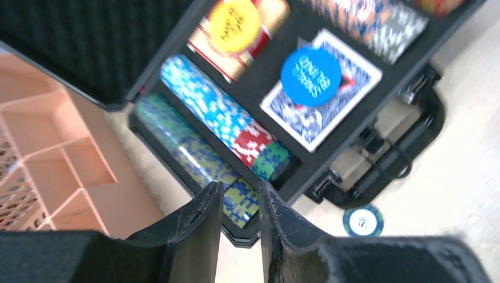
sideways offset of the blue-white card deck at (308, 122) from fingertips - Right by 0.057 metres
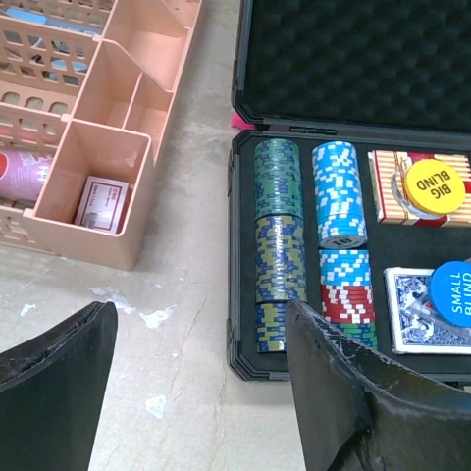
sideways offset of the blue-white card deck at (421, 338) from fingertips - Right by 0.158 metres
